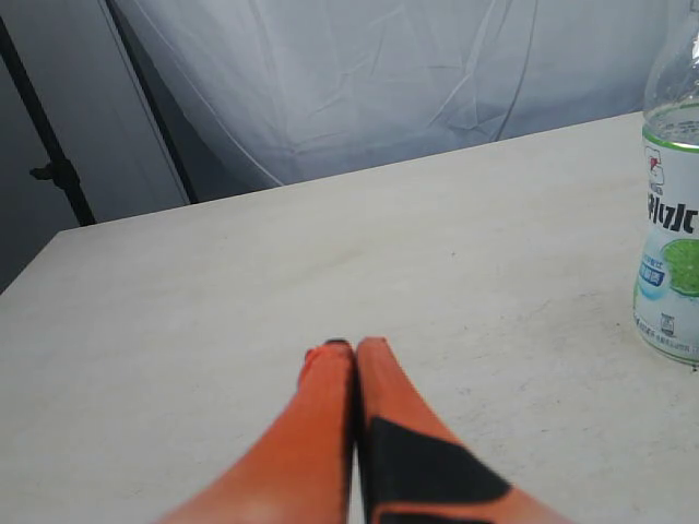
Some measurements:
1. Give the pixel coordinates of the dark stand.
x=48, y=141
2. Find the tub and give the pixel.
not visible
